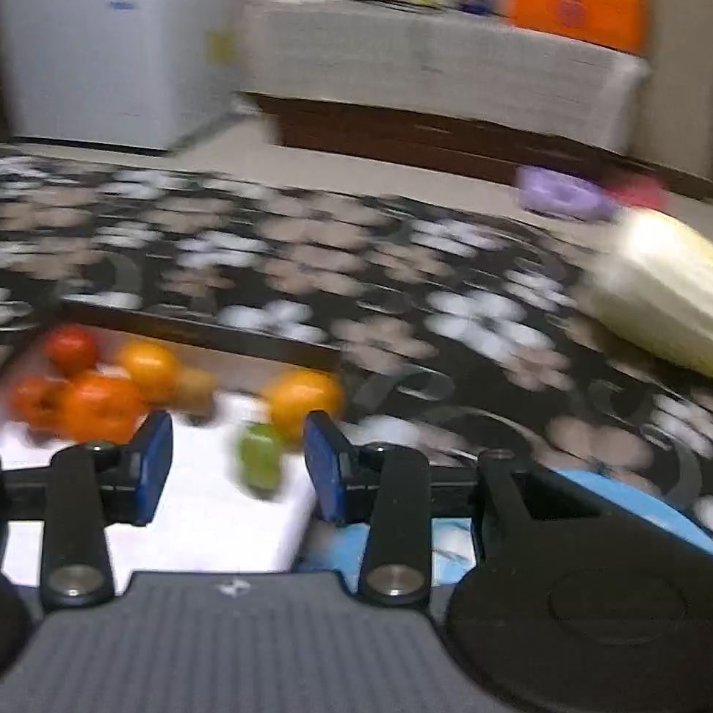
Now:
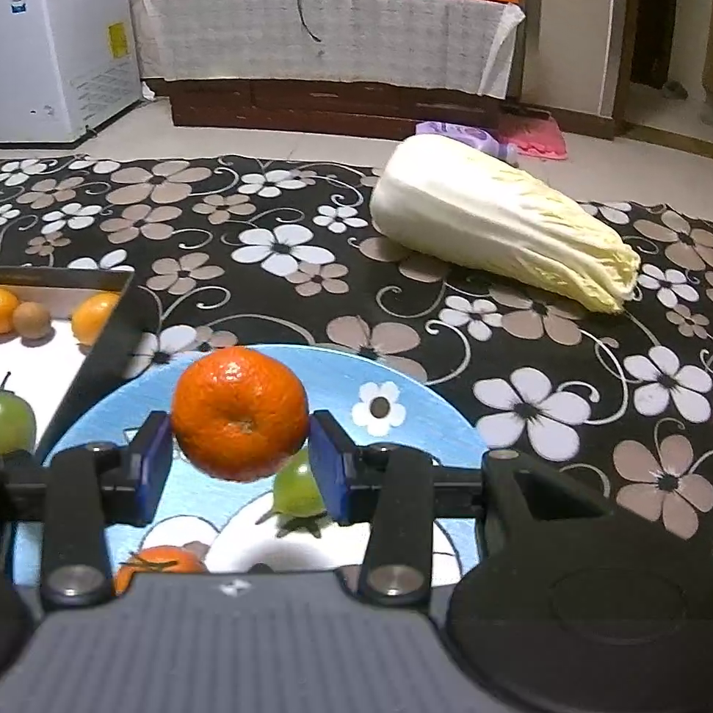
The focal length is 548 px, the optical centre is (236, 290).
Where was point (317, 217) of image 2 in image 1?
[509, 285]
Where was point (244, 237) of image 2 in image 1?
[434, 301]
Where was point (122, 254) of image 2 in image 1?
[301, 309]
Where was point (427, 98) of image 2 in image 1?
[536, 142]
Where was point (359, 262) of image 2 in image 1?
[569, 348]
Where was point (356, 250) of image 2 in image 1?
[563, 332]
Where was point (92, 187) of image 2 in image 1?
[237, 214]
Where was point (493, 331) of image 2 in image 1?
[712, 445]
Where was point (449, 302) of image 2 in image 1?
[662, 404]
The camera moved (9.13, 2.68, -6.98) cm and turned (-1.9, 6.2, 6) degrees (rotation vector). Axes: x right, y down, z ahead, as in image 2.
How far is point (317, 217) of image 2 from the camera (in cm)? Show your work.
Same point in image 1: (509, 285)
Lens distortion: too large to triangulate
Depth ≈ 45.2 cm
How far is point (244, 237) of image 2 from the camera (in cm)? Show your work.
Same point in image 1: (434, 301)
Lens distortion: too large to triangulate
Depth ≈ 43.4 cm
